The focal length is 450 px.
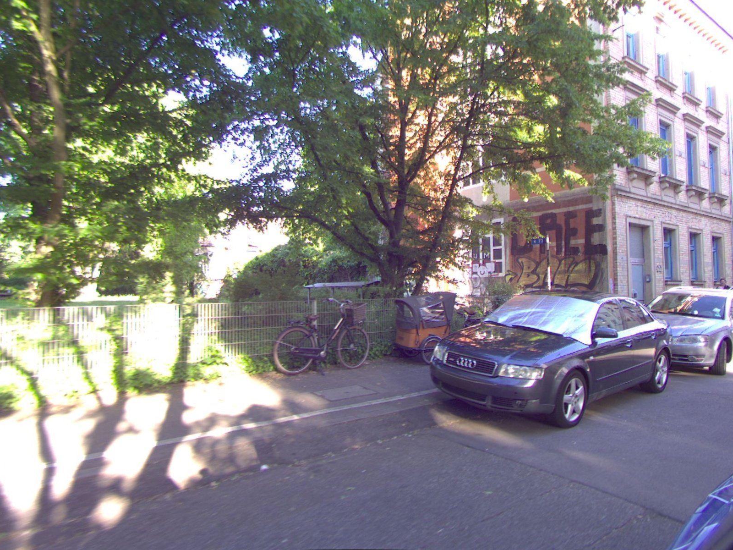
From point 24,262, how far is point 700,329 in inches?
433

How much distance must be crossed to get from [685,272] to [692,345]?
418 inches

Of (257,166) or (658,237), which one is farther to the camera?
(658,237)

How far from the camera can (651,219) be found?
15141 mm

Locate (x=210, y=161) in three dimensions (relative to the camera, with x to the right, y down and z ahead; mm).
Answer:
(-2576, -1813, 7447)

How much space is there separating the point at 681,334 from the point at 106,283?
1011 cm

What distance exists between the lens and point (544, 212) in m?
15.5

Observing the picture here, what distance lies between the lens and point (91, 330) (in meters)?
7.90

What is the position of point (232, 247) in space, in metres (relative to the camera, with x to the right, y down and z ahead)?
(-15.35, -3.00, 51.77)

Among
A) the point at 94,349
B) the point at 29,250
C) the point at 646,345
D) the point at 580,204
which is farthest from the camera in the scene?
the point at 580,204

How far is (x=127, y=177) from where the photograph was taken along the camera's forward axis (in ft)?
26.2

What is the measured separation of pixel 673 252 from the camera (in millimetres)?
16655

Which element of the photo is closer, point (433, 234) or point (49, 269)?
point (49, 269)

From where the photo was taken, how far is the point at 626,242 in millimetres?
14040

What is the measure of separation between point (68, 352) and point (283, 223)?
314 inches

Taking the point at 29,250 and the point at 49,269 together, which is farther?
the point at 29,250

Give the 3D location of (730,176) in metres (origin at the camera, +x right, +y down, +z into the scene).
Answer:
(15.63, -4.07, 19.75)

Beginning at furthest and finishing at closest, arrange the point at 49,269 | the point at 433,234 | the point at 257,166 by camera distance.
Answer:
the point at 433,234
the point at 257,166
the point at 49,269

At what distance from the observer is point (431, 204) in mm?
12749

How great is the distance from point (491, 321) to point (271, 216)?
7.37 m

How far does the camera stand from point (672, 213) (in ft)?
52.8

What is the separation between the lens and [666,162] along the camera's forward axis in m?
16.4

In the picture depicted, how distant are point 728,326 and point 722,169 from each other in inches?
594
